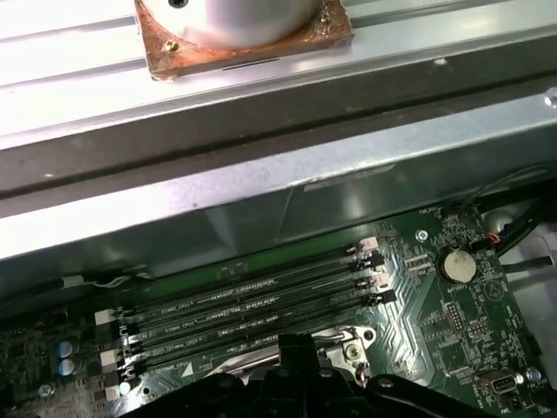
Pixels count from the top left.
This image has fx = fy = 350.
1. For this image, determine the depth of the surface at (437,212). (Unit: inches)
8.7in
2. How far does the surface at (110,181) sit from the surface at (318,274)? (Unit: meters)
0.160m
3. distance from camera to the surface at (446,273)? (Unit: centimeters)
20.5cm
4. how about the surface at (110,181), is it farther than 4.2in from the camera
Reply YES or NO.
NO
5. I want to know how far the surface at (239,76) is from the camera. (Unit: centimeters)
25.9cm
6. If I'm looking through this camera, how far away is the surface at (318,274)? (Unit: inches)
8.0in
